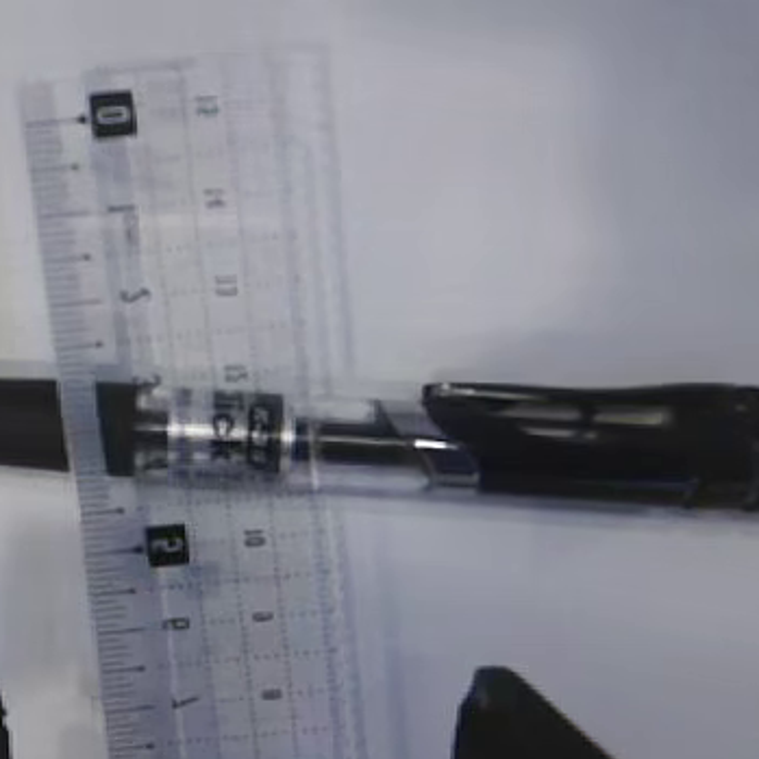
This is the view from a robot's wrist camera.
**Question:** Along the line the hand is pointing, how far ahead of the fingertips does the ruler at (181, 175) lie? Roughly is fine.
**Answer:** around 3 centimeters

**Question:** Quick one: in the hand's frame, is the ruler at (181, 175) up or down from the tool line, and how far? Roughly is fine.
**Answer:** 5 centimeters up

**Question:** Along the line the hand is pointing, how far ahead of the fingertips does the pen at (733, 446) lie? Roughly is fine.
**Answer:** around 2 centimeters

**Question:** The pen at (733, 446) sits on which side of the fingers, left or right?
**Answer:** right

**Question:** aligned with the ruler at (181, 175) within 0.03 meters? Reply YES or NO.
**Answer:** NO

